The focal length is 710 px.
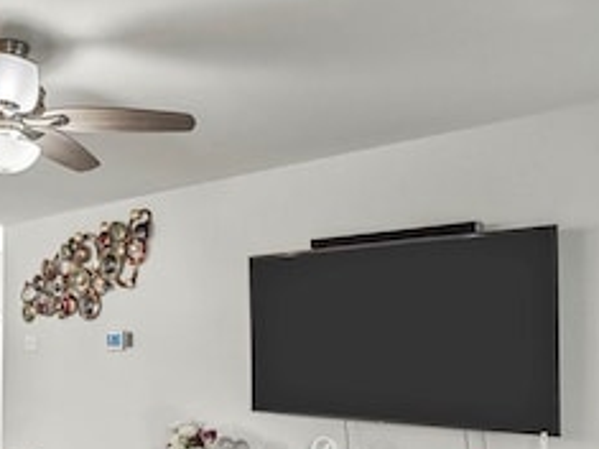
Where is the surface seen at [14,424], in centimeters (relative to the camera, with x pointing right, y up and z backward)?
(-246, -173, -566)

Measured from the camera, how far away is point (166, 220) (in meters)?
4.99

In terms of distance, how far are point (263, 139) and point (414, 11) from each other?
1432mm

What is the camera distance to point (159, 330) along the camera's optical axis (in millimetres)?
4909

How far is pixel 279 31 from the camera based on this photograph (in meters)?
2.66

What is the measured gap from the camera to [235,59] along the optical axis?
2.86 metres

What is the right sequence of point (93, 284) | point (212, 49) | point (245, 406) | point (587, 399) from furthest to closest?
point (93, 284)
point (245, 406)
point (587, 399)
point (212, 49)

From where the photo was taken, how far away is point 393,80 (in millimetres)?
3243

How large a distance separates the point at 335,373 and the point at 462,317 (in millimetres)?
733

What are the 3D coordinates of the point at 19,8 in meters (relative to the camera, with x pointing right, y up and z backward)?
(-0.90, 0.69, -2.25)

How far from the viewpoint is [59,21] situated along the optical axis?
93.3 inches

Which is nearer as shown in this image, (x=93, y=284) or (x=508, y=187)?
(x=508, y=187)

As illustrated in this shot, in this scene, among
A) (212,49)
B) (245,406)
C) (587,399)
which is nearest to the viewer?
(212,49)

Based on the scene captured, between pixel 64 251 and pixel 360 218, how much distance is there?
8.15 feet

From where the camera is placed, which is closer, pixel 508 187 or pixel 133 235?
pixel 508 187

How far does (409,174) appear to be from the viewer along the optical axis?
13.6 ft

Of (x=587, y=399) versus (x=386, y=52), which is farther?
(x=587, y=399)

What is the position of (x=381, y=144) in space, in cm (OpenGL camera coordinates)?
(38, 40, -419)

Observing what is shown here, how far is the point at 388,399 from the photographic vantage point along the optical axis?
389 cm

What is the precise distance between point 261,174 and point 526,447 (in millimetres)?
2126

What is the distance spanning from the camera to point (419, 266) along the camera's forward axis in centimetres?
390

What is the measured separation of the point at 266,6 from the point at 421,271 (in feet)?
6.09

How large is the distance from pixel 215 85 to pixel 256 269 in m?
1.54
